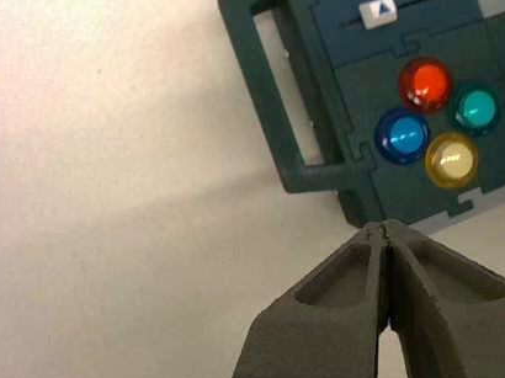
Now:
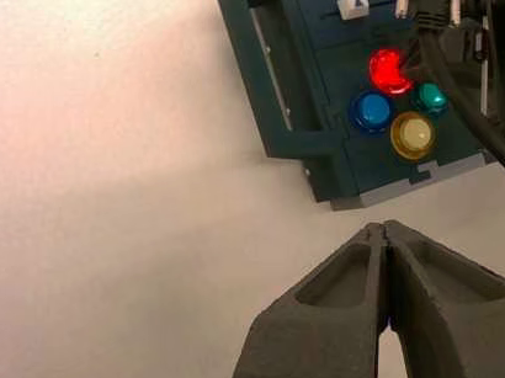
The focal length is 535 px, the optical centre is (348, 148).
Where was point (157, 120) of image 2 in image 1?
[169, 139]
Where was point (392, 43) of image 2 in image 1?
[426, 52]
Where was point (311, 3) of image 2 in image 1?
[327, 9]
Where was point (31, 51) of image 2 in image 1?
[29, 72]
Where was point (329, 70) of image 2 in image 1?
[351, 91]
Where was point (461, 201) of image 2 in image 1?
out of view
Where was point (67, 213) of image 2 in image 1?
[82, 246]
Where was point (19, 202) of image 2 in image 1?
[32, 237]
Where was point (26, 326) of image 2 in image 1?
[51, 363]
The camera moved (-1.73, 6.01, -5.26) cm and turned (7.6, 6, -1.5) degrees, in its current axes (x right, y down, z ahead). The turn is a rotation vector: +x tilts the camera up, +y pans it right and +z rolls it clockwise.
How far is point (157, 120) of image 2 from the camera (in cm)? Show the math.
Same point in image 1: (169, 139)
Lens distortion: small
Corrected for the turn = (169, 139) rotated by (-7.6, -6, 1.5) degrees = (102, 206)
Shift in y = 206 − 120 = 86 px
Pixels from centre = 206 − 148 = 58 px
Depth = (focal length × move down − pixels from centre × move ahead) ÷ shift = (535 × 6.01 − 58 × (-5.26)) ÷ 86 = (3215.35 − (-305.08)) ÷ 86 = 3520.43 ÷ 86 = 40.9 cm
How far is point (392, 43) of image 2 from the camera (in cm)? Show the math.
Same point in image 1: (426, 52)
Lens distortion: small
Corrected for the turn = (426, 52) rotated by (-7.6, -6, 1.5) degrees = (370, 126)
Shift in y = 126 − 43 = 83 px
Pixels from centre = 126 − 148 = -22 px
Depth = (focal length × move down − pixels from centre × move ahead) ÷ shift = (535 × 6.01 − (-22) × (-5.26)) ÷ 83 = (3215.35 − 115.72) ÷ 83 = 3099.63 ÷ 83 = 37.3 cm
